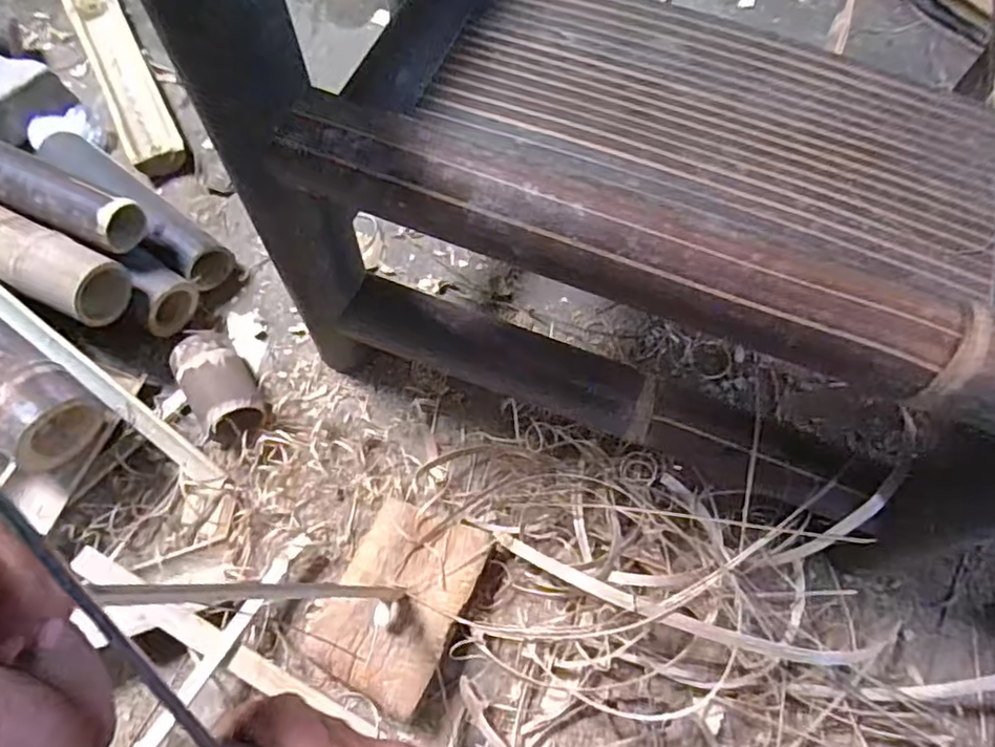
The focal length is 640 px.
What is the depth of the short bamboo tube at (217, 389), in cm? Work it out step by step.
Edge pixels: (189, 334), (248, 440)
Real size ≈ 12.6 cm
Apparent size = √((248 - 189)² + (440 - 334)²) = 121 px
Distance = focal length × real size / apparent size = 640 × 12.6 / 121 = 66.6 cm
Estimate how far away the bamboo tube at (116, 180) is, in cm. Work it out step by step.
Edge pixels: (50, 135), (225, 280)
Real size ≈ 27.3 cm
Apparent size = √((225 - 50)² + (280 - 135)²) = 227 px
Distance = focal length × real size / apparent size = 640 × 27.3 / 227 = 77.0 cm
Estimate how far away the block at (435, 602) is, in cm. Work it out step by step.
Edge pixels: (435, 513), (347, 687)
Real size ≈ 18.0 cm
Apparent size = √((435 - 347)² + (687 - 513)²) = 195 px
Distance = focal length × real size / apparent size = 640 × 18.0 / 195 = 59.1 cm
